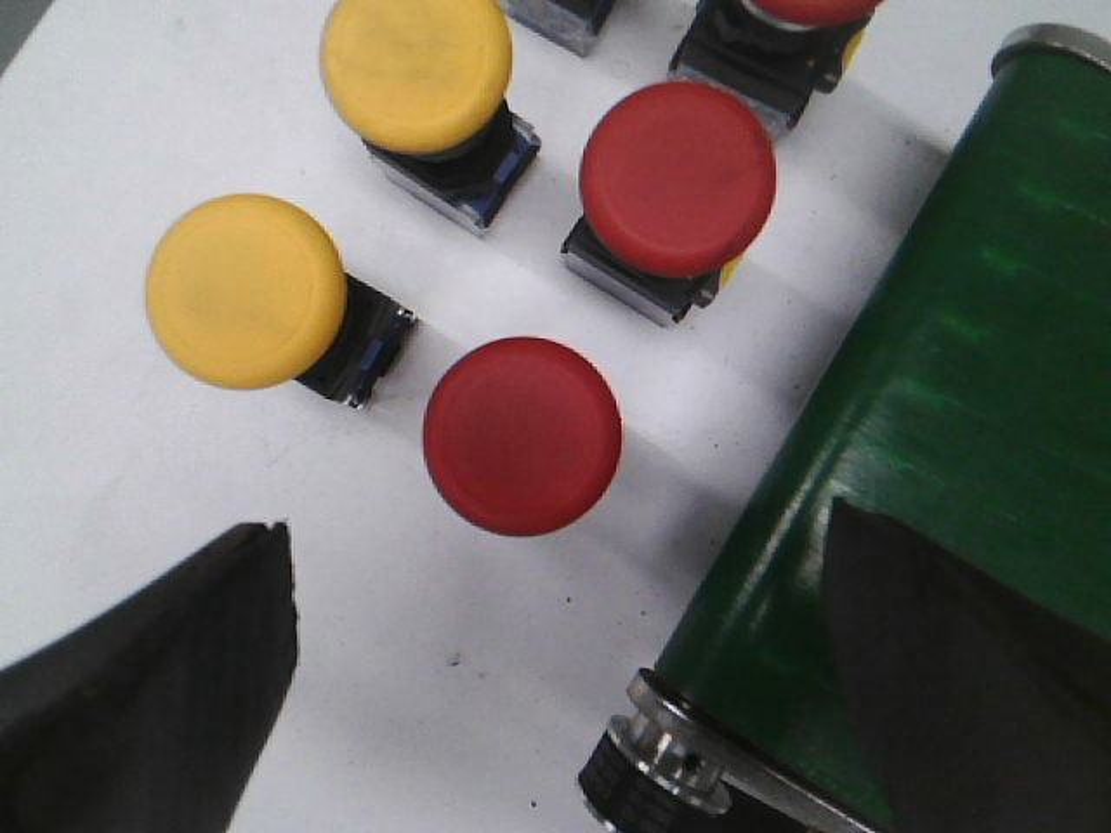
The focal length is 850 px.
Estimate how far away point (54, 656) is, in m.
0.07
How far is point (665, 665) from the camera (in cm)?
17.1
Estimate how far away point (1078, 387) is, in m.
0.17
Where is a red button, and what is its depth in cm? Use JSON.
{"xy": [523, 420], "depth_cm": 16.1}
